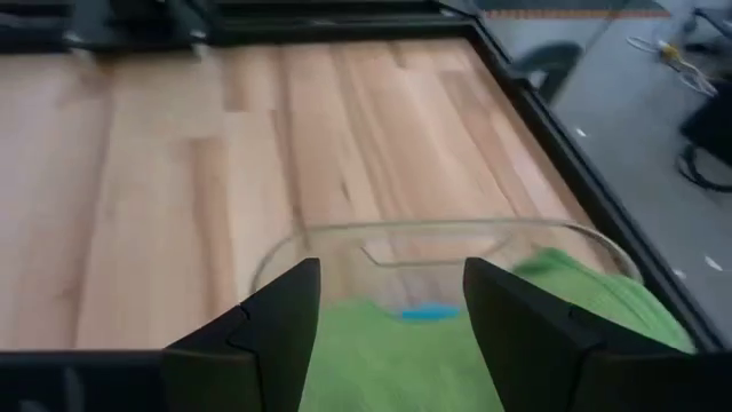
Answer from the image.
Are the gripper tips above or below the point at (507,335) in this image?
In the image, the gripper tips are above the point at (507,335).

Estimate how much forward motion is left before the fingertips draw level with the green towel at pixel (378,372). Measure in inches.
I'd say 2.1 in.

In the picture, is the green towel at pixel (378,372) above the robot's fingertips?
No.

